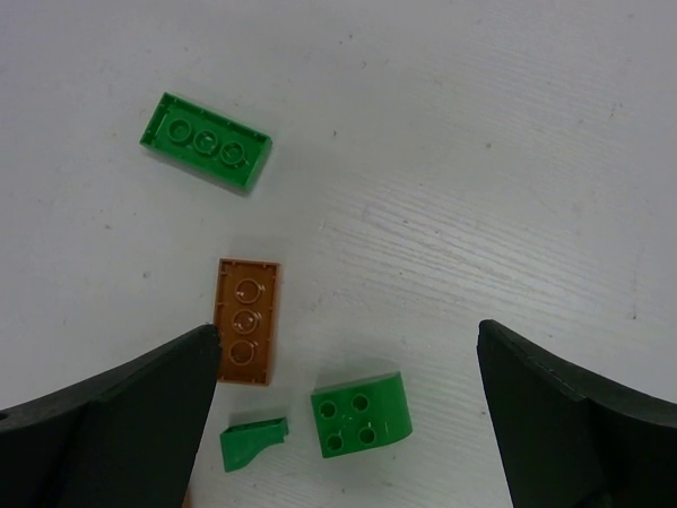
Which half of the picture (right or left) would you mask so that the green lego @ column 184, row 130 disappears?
left

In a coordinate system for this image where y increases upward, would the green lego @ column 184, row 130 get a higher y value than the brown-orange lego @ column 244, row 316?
yes

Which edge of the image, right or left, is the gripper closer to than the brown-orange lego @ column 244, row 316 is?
right

